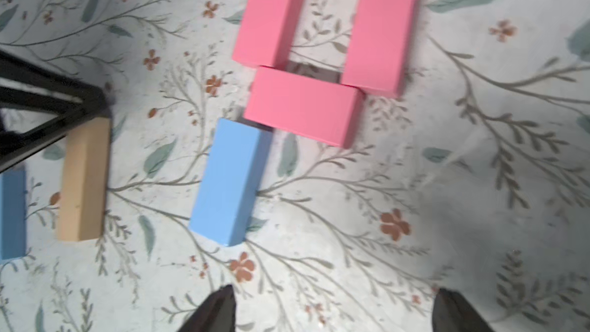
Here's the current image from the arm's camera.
the depth at the pink brick at (314, 108) in cm? Digits only.
17.2
the blue brick at (241, 143) how wide
(Unit: cm) Digits only.
3.1
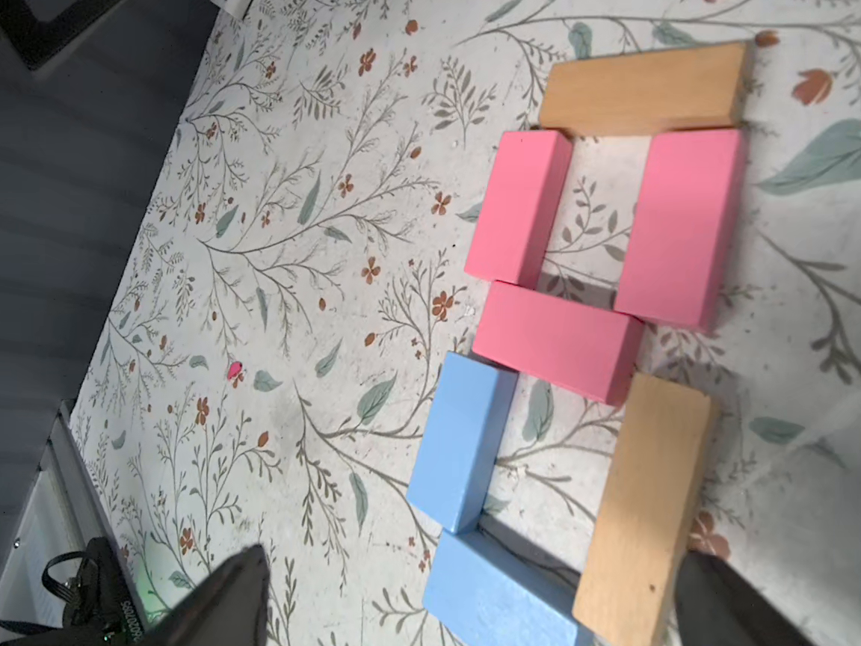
the depth at the blue block at (492, 597) in cm? Digits only.
17.6
the pink crossbar at (687, 211) how wide
(Unit: cm) Digits only.
3.1
